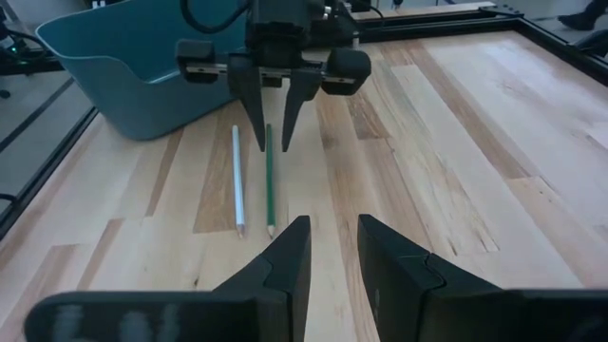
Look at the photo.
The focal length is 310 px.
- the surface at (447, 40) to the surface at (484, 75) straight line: 5.7in.
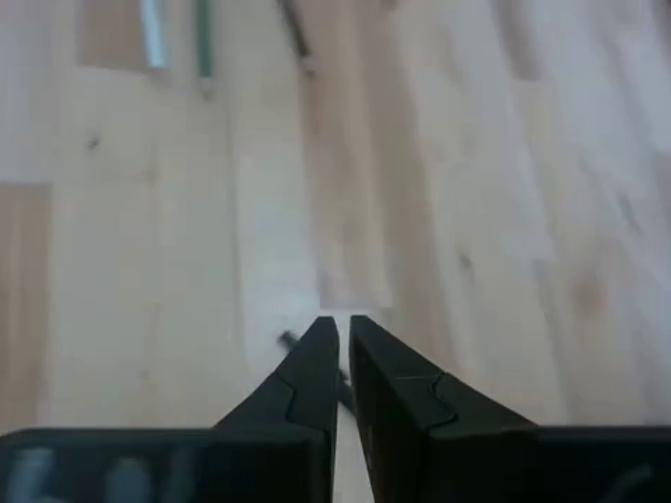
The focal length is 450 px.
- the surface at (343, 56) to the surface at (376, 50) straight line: 1.1in.
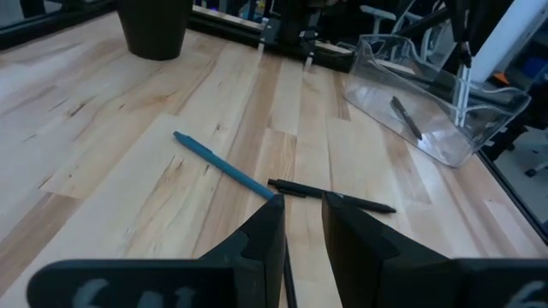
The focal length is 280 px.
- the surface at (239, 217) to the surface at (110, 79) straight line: 11.0in.
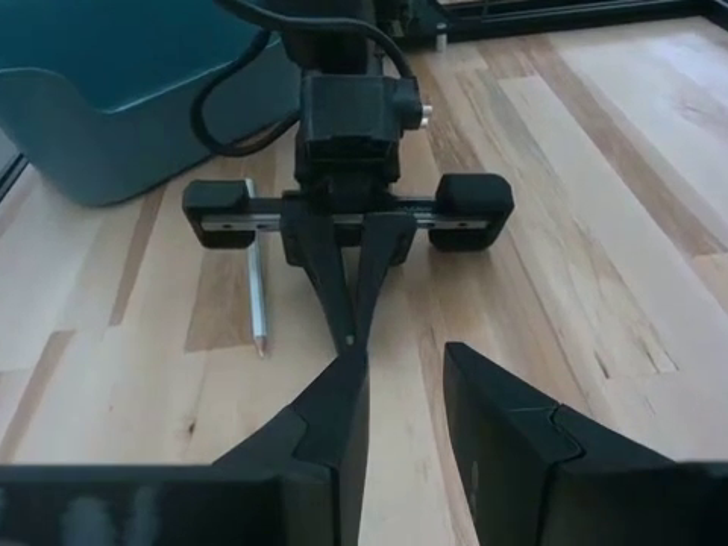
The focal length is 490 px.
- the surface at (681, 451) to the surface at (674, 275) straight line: 4.7in.
